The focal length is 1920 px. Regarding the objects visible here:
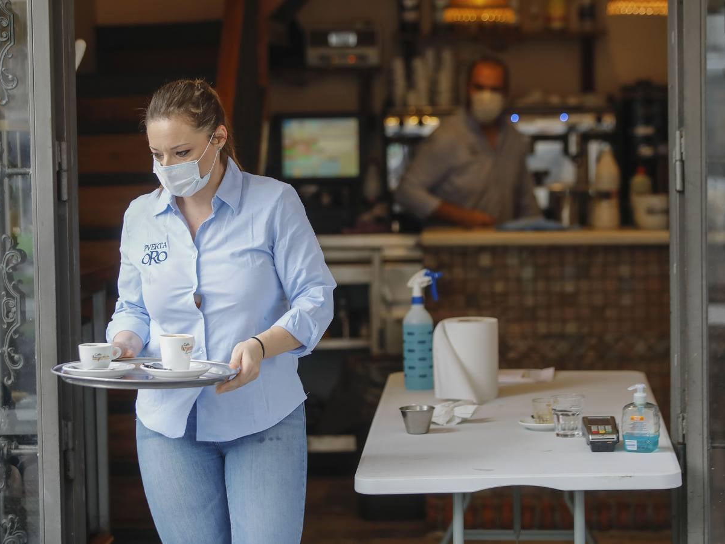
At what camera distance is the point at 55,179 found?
5.24 metres

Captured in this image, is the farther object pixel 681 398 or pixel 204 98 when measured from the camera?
pixel 681 398

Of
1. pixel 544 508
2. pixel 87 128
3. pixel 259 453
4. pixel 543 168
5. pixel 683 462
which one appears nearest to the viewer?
pixel 259 453

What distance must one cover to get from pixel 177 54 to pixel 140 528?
5229 mm

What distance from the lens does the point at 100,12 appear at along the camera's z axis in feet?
45.1

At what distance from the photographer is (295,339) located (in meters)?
4.25

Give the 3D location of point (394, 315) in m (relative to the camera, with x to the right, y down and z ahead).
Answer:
(0.18, 0.25, 10.96)

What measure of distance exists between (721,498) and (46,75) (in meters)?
2.13

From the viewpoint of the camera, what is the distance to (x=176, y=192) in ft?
14.4

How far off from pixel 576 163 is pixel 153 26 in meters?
4.12

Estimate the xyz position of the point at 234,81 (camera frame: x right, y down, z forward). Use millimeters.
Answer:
(-680, -1015, 10239)

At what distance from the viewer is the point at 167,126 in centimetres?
428

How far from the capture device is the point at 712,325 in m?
5.10

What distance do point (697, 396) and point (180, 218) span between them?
1.54 metres

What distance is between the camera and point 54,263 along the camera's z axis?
207 inches

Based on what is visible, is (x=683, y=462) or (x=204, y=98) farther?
(x=683, y=462)

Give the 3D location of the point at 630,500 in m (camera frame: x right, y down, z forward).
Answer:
(1.20, 1.02, 8.65)

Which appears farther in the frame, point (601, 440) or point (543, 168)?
point (543, 168)

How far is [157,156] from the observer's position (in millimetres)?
4400

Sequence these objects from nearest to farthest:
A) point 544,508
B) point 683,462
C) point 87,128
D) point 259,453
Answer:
point 259,453, point 683,462, point 544,508, point 87,128

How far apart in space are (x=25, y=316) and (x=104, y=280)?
2.52 meters

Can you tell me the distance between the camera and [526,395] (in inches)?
243

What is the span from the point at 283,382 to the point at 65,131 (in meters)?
1.27
